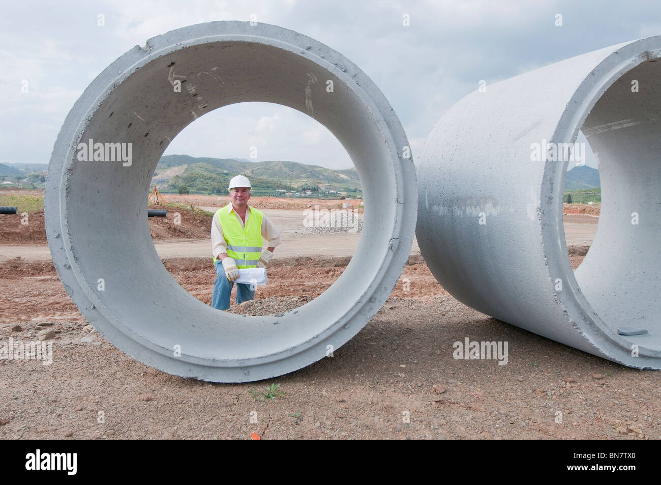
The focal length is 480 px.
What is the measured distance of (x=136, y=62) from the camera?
9.58ft

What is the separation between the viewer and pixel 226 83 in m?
3.88

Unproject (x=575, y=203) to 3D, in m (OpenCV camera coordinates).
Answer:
(18.68, -2.99, 36.28)

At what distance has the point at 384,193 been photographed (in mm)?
3537

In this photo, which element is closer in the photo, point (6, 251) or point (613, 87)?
point (613, 87)

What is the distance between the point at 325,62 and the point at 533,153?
143 cm

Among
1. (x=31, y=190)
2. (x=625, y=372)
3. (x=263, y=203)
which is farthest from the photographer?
(x=31, y=190)

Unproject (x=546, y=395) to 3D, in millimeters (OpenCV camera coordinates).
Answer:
(1400, 987, 3078)

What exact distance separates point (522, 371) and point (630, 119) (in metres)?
2.59

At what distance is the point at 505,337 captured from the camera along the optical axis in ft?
13.5

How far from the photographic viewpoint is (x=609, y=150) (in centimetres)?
471

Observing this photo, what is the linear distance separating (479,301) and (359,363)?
3.93ft

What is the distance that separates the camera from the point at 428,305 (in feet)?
17.4

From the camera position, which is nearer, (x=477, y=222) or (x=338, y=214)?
(x=477, y=222)

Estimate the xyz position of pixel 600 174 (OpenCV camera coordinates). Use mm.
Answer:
(2806, -707, 4938)

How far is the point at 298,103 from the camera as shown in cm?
427

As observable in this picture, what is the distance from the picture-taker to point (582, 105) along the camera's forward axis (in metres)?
2.95

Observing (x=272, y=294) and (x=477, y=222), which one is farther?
(x=272, y=294)

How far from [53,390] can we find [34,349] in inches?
39.5

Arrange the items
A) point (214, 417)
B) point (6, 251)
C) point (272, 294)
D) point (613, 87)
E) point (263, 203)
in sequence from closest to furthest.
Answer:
point (214, 417), point (613, 87), point (272, 294), point (6, 251), point (263, 203)

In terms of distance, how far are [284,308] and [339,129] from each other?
1974 mm

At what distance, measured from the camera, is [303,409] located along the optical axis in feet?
9.43

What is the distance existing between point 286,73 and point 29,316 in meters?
4.16
